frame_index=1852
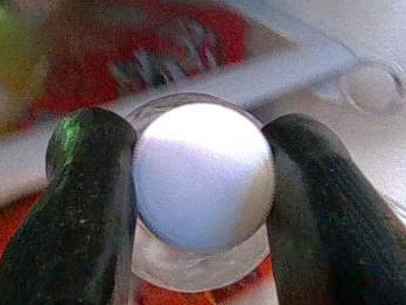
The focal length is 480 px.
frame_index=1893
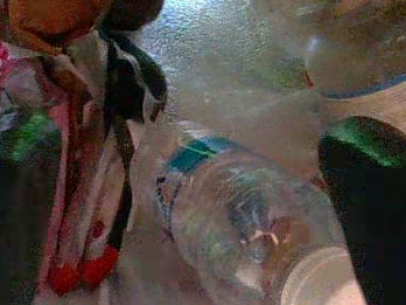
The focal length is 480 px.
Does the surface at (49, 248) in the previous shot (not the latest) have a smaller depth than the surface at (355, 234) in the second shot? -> yes
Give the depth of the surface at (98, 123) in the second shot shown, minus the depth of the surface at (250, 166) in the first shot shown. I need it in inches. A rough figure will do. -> 8
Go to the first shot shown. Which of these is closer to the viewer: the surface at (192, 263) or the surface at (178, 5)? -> surface at (192, 263)
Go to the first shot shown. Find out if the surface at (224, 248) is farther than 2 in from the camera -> yes
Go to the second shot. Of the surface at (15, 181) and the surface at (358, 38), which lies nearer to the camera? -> surface at (15, 181)
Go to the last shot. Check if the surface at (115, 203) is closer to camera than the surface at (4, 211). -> no
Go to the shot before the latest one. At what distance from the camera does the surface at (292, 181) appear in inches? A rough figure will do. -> 3
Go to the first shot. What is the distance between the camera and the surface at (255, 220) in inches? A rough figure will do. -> 4
